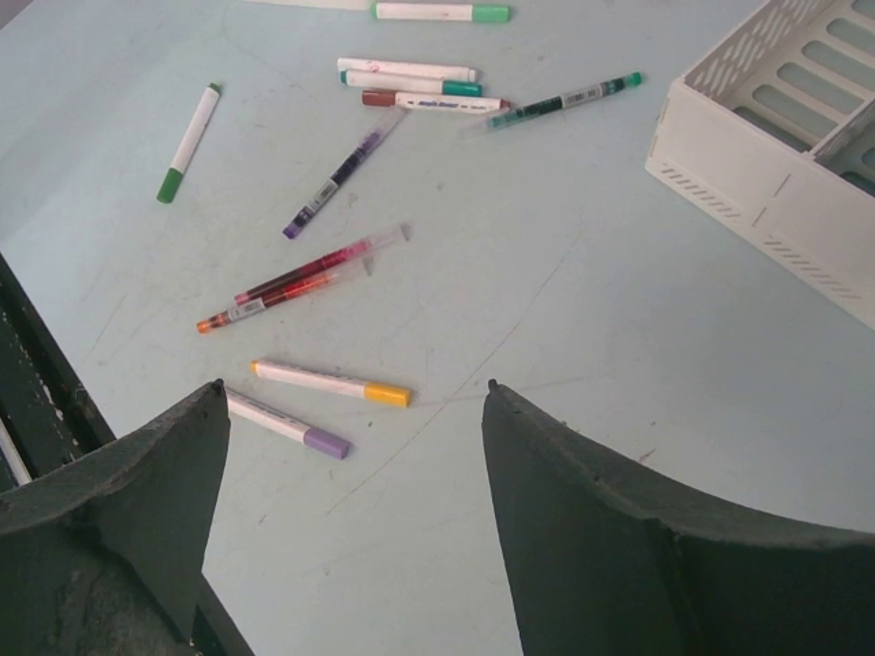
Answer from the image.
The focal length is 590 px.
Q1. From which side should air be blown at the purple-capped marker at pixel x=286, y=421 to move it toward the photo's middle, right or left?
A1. Left.

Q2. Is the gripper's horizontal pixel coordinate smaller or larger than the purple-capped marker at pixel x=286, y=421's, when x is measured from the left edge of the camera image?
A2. Larger.

